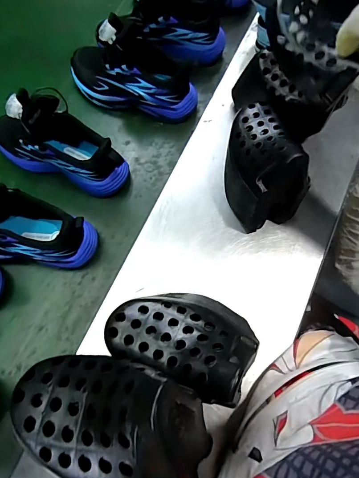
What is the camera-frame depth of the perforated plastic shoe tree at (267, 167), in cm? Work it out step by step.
Edges: (254, 102), (254, 232)
Real span across the view ≈ 16.2 cm
Apparent span = 232 − 102 = 130 px
Focal length ≈ 340 px
Distance from the camera = focal length × real span / apparent span = 340 × 16.2 / 130 = 42.4 cm
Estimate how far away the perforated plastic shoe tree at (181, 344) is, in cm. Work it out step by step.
Edges: (115, 309), (245, 375)
Real span across the view ≈ 12.6 cm
Apparent span = √((245 − 115)² + (375 − 309)²) = 146 px
Distance from the camera = focal length × real span / apparent span = 340 × 12.6 / 146 = 29.3 cm
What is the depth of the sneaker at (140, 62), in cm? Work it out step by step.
Edges: (99, 24), (194, 110)
Real span across the view ≈ 18.7 cm
Apparent span = √((194 − 99)² + (110 − 24)²) = 128 px
Distance from the camera = focal length × real span / apparent span = 340 × 18.7 / 128 = 49.7 cm
